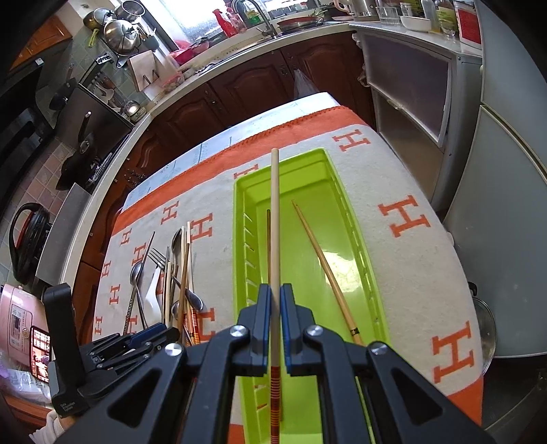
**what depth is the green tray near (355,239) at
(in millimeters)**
It's 174 millimeters away.

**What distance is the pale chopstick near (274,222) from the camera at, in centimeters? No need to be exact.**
About 13 centimeters.

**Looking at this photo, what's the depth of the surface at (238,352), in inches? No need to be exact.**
It's roughly 3 inches from the lens.

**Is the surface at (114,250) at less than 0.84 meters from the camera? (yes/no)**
yes

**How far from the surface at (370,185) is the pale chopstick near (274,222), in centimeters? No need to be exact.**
16 centimeters or so.

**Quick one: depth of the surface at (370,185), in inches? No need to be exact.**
9 inches, roughly.

